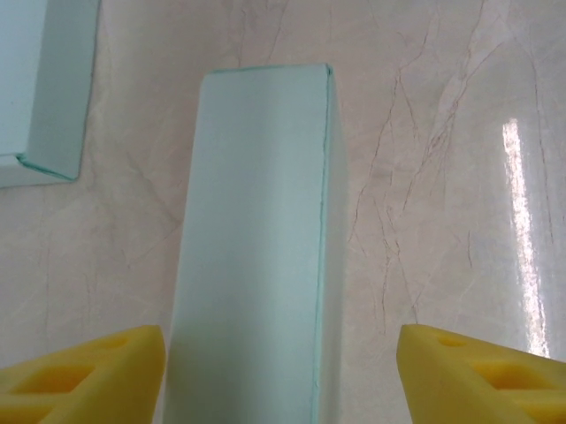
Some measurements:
How far is the pale teal paper box @ (254, 357) laterally from where the fingertips are? -> 0.007 m to the left
If I'm looking through this camera, how far away is the pale teal paper box @ (254, 357)? -> Around 0.085 m
